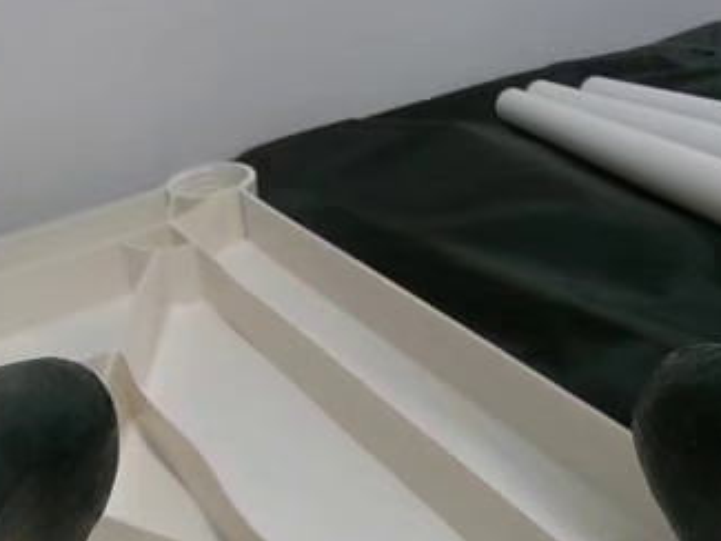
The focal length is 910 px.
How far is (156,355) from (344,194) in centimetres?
17.8

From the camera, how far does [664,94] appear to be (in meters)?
0.573

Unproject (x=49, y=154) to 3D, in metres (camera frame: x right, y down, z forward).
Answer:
(-0.178, -0.067, 0.503)

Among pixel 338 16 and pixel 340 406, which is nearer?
pixel 340 406

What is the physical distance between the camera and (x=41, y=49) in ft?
1.593

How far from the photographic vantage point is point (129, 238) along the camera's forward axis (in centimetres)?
45.6

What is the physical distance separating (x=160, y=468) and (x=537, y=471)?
13.5 cm

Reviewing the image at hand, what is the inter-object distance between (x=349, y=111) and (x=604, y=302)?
27.8 cm

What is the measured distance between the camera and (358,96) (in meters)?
0.617

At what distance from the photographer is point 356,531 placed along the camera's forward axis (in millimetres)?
286

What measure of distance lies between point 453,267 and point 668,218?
4.82 inches

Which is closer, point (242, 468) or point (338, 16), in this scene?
point (242, 468)

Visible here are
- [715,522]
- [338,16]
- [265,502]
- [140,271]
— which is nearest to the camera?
[715,522]

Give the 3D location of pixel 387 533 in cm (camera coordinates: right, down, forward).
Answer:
(0.9, 8.6, 28.6)

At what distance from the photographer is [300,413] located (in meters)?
0.348

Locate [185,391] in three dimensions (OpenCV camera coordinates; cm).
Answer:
(-7.4, 5.1, 36.8)

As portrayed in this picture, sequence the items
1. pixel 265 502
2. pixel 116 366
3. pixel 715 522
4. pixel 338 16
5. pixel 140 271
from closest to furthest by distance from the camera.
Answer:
pixel 715 522 < pixel 265 502 < pixel 116 366 < pixel 140 271 < pixel 338 16

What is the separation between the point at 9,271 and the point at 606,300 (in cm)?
28.0

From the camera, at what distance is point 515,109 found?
0.608 meters

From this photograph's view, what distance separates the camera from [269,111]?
22.74 inches

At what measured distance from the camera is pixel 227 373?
377 millimetres

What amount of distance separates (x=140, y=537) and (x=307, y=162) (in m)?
0.341

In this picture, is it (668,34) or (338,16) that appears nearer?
(338,16)
